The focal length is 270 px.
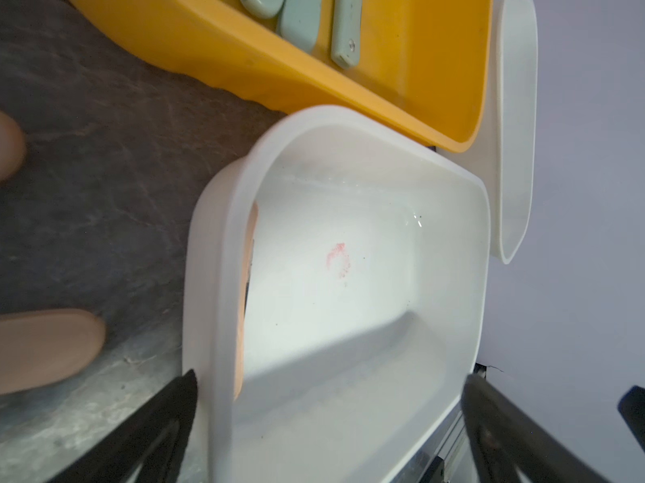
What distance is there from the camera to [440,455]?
393mm

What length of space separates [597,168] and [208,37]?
1.770ft

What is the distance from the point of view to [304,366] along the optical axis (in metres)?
0.179

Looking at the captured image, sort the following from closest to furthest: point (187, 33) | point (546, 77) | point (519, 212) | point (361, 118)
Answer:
point (187, 33)
point (361, 118)
point (519, 212)
point (546, 77)

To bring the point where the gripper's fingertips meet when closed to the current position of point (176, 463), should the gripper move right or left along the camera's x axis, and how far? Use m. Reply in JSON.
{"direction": "left", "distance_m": 0.045}

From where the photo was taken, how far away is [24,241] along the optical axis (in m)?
0.089

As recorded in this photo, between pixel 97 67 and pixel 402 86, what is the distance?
20.1 centimetres

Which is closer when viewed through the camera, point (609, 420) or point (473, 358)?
point (473, 358)

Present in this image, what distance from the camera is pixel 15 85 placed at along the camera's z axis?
0.084 metres

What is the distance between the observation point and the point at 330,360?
0.197 meters

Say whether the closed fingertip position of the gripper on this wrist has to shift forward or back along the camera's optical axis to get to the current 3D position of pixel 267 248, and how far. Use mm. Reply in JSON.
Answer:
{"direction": "forward", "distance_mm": 54}

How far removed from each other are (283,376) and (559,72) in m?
0.545

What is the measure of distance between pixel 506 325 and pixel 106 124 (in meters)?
0.617

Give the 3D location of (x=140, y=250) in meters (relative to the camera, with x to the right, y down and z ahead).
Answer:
(-0.075, 0.003, 0.112)

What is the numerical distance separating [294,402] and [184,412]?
9.5 centimetres

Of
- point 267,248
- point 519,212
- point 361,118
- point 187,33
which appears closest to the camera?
point 187,33

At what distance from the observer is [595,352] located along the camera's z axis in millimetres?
432

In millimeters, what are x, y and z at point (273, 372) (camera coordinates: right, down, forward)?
(-29, 73, 162)

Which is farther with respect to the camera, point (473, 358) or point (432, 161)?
point (473, 358)

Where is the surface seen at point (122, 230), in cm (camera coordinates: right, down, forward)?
(-7.9, -0.4, 10.7)

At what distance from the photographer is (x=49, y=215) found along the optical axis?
0.302ft

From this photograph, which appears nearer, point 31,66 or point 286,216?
point 31,66

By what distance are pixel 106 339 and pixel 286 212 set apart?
0.317 ft

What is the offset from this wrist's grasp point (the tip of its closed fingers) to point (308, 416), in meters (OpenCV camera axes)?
(-0.008, 0.050, 0.070)

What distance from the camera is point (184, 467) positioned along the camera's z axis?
133 mm

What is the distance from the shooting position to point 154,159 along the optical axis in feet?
0.368

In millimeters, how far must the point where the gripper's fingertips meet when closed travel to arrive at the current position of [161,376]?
77
